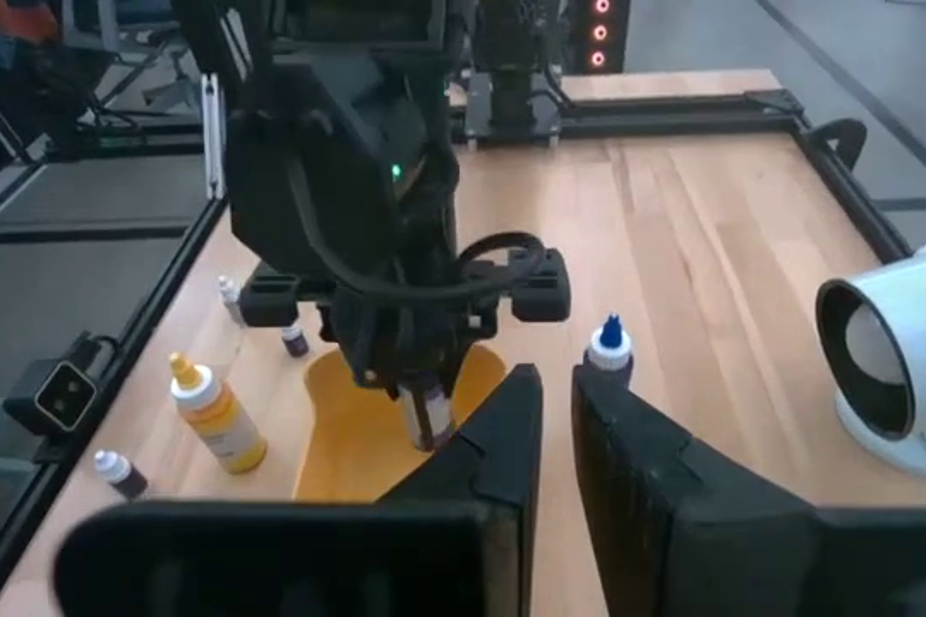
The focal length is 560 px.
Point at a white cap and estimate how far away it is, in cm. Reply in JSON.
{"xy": [110, 463], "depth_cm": 38.8}
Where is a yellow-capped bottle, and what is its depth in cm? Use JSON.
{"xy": [210, 405], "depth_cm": 36.9}
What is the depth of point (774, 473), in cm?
40.2
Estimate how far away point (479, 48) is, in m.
0.650
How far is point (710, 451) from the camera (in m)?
0.072
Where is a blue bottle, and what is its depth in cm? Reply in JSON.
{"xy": [609, 353], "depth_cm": 36.8}
